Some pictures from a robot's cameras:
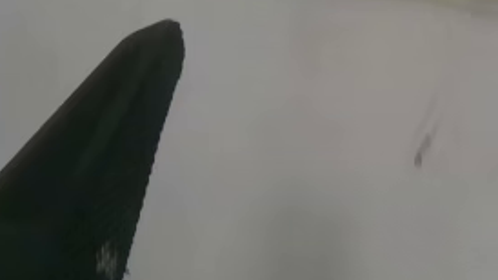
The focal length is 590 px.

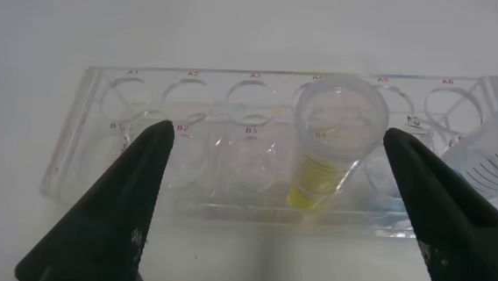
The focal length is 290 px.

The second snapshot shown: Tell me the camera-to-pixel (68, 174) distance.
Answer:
approximately 0.224 m
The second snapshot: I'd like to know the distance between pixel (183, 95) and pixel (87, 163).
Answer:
approximately 0.096 m
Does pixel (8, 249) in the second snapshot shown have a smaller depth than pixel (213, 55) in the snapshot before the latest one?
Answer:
yes
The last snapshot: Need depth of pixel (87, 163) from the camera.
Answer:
approximately 0.229 m
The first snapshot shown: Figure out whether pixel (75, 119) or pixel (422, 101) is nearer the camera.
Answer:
pixel (75, 119)
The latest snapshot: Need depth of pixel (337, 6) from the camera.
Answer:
approximately 0.299 m
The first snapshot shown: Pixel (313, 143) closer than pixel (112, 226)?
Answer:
no
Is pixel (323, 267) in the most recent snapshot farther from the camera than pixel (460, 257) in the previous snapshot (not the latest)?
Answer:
no
